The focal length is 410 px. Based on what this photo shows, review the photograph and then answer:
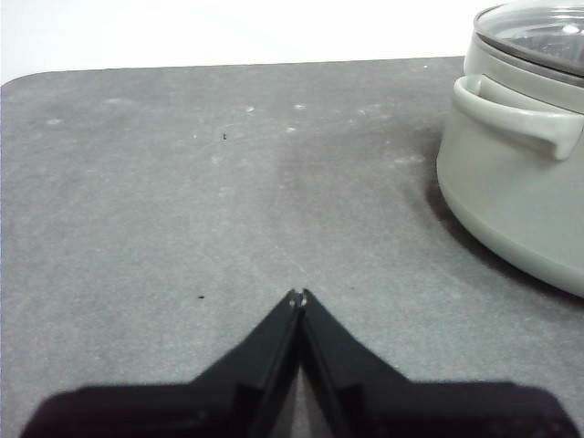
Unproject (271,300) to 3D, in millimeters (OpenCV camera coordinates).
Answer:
(-18, 52, 268)

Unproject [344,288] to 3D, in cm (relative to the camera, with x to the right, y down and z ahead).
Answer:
(3.0, 4.6, 27.6)

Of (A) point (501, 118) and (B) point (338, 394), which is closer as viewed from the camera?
(B) point (338, 394)

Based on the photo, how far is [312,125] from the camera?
0.49m

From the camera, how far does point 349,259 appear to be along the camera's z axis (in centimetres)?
30.0

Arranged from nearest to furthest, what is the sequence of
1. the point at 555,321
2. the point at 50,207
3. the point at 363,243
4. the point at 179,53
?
the point at 555,321, the point at 363,243, the point at 50,207, the point at 179,53

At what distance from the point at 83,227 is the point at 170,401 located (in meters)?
0.32

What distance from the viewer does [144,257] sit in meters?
0.30

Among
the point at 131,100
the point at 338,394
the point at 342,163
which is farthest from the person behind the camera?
the point at 131,100

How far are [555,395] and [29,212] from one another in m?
0.40

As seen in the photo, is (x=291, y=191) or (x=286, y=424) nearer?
(x=286, y=424)

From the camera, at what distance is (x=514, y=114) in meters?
0.20

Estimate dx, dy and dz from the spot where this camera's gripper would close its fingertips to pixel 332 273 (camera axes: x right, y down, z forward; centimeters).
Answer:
(2.4, 1.1, 15.6)

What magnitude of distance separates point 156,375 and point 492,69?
0.26 meters

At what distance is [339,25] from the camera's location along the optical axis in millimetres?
689

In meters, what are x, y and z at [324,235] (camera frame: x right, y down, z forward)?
(0.020, 0.013, 0.322)

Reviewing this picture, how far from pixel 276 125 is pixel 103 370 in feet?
1.11

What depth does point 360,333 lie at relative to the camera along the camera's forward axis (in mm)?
247

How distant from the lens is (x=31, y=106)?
547mm

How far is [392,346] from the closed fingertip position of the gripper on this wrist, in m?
0.13

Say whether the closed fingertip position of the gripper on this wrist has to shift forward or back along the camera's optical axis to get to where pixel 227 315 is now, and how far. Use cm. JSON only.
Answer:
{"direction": "forward", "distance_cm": 12.5}

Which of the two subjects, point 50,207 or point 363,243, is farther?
point 50,207

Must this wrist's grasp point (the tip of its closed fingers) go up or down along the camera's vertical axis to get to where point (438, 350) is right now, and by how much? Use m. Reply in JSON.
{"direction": "down", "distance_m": 0.048}

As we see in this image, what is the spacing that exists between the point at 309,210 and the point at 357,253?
6.5cm

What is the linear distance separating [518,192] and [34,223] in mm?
354

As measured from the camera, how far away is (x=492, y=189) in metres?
0.26

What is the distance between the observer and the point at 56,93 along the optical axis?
1.924 feet
